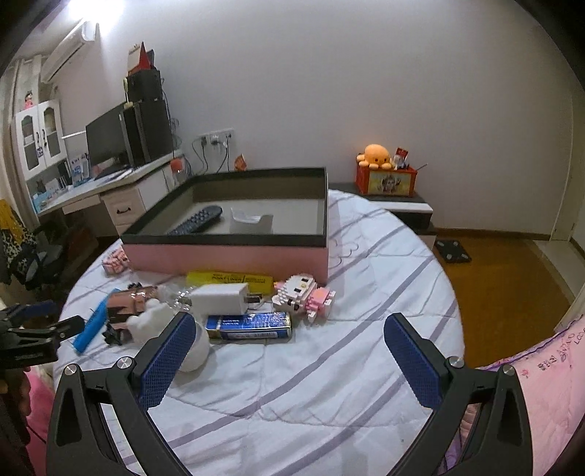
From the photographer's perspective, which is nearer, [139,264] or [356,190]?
[139,264]

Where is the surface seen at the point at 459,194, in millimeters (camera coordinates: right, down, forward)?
(1236, -404, 1251)

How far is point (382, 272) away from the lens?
0.234 metres

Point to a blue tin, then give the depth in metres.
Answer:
[249, 326], 0.180 metres

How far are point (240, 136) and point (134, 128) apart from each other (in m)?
0.628

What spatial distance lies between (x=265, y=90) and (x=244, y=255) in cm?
119.6

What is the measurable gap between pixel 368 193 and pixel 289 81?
0.761 metres

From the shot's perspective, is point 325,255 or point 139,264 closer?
point 325,255

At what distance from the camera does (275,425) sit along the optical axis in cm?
11.8

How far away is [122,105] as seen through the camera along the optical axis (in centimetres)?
89.9

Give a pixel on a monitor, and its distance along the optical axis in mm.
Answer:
(110, 147), 1052 mm

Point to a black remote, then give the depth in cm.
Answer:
(196,222), 32.7 cm

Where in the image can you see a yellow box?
(229, 280)

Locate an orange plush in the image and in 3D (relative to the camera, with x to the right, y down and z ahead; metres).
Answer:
(378,156), at (0.464, -0.482, 1.017)

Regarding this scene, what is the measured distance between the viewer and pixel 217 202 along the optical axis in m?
0.422

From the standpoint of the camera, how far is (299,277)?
0.210 meters

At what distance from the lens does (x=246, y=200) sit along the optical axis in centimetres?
41.5

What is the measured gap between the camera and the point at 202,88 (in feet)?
3.303

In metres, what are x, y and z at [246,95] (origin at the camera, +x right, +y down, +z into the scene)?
(-0.232, -0.875, 1.038)

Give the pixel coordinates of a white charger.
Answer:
(219, 300)

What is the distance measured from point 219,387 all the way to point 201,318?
6.9 centimetres

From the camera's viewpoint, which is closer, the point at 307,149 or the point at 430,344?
the point at 430,344

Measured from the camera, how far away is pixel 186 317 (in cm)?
9.8
